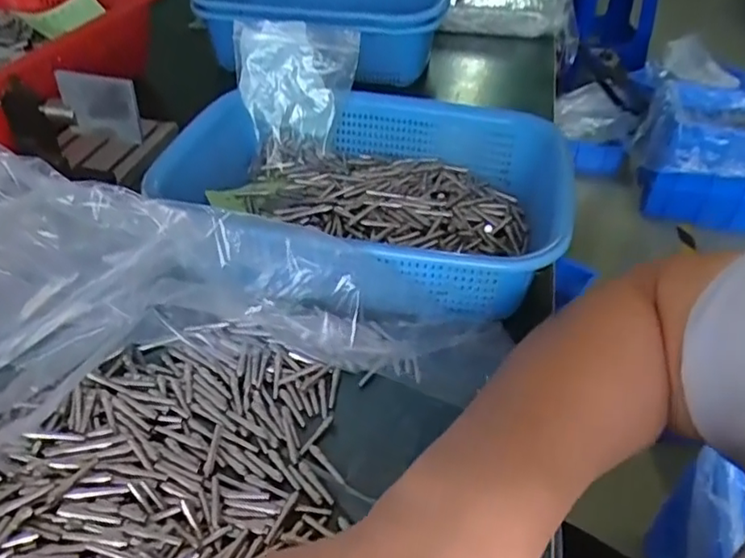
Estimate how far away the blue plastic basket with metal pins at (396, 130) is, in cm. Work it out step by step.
Endpoints: (208, 105), (571, 242)
Actual size ≈ 29.7 cm
Size in the image = √((571 - 208)² + (242 - 105)²) = 388 px
Focal length ≈ 620 px
Distance from the camera = focal length · actual size / size in the image = 620 · 29.7 / 388 = 47.5 cm
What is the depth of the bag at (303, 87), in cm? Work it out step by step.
Endpoints: (272, 21), (272, 153)
Actual size ≈ 11.4 cm
Size in the image = 153 - 21 = 132 px
Distance from the camera = focal length · actual size / size in the image = 620 · 11.4 / 132 = 53.5 cm
